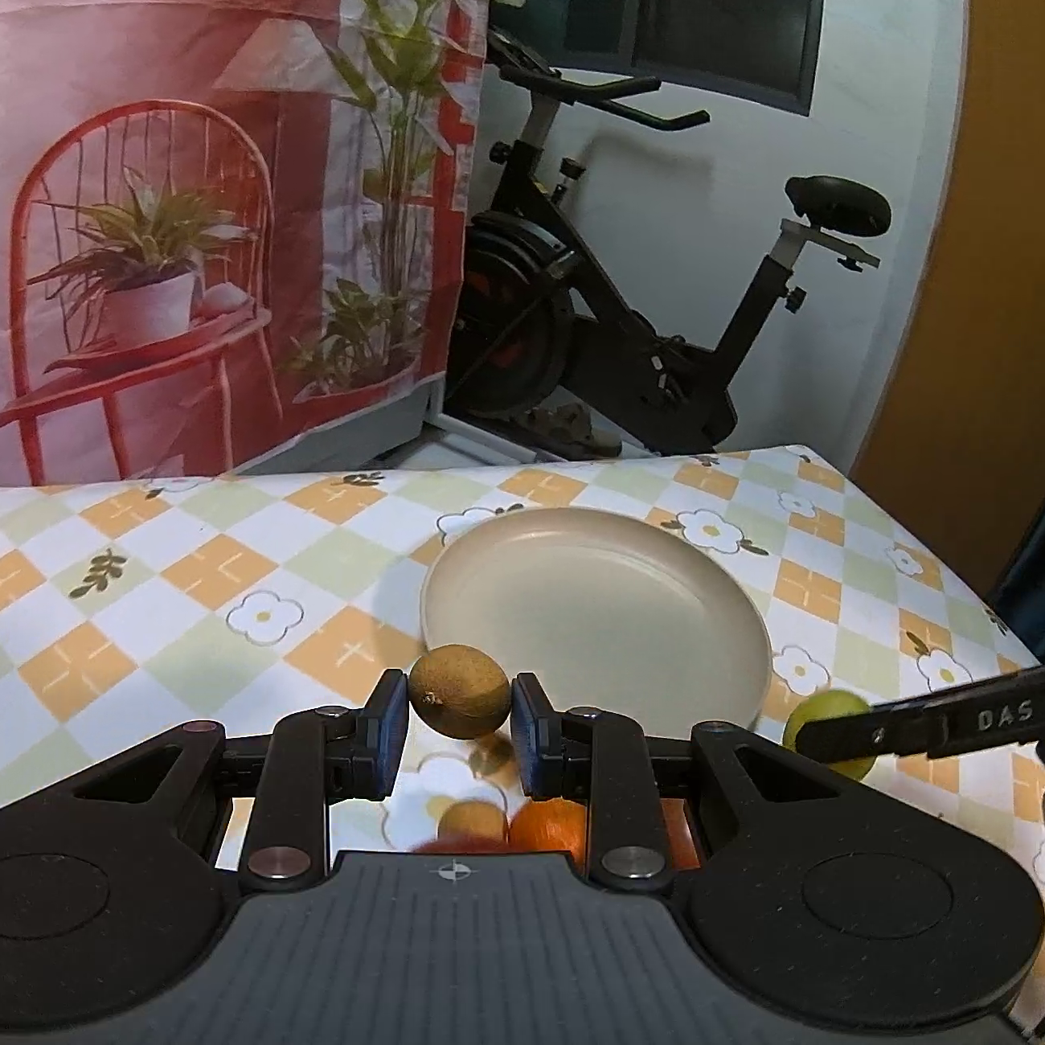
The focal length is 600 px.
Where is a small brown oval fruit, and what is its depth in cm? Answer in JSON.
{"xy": [461, 690], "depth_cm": 14.5}
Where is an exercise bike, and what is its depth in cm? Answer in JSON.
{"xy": [518, 342], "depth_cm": 131.9}
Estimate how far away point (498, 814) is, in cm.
22.5
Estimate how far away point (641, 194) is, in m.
1.24
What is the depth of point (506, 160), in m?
1.12
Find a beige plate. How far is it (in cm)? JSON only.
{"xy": [621, 618], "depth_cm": 34.4}
